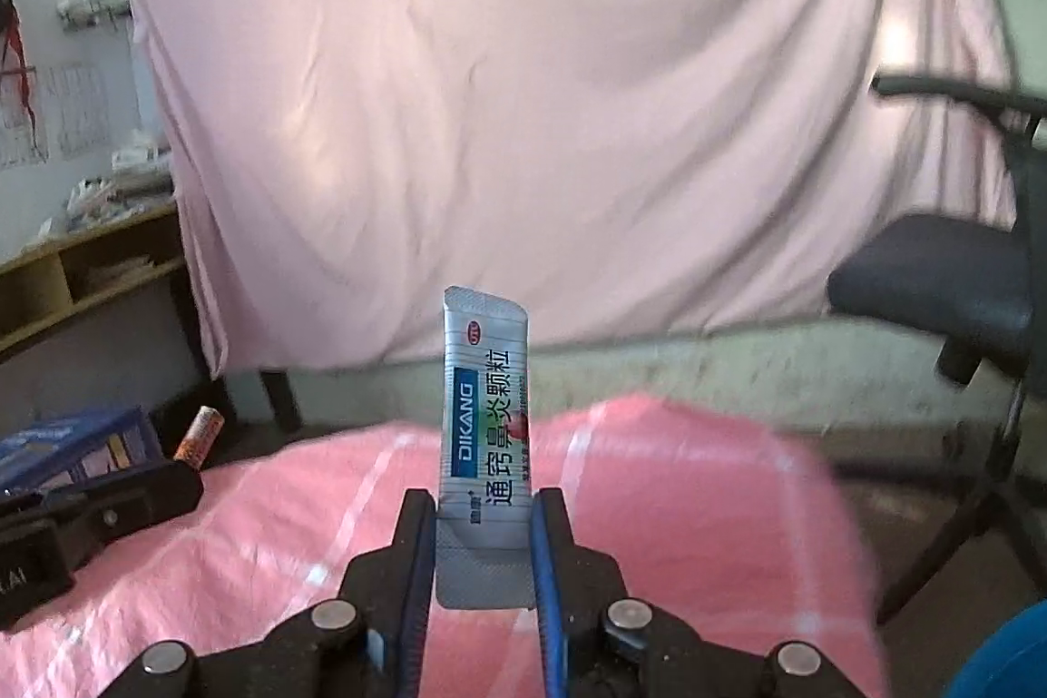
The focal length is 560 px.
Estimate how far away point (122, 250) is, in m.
1.085
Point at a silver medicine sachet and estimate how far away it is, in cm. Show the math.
Pixel: (484, 446)
Opposite edges: (447, 448), (529, 448)
Size in pixels = 529 - 447 = 82 px
True size ≈ 1.9 cm
Depth = focal length · true size / size in pixels = 560 · 1.9 / 82 = 13.0 cm
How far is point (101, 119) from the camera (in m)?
1.192
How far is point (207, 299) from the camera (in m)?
1.192
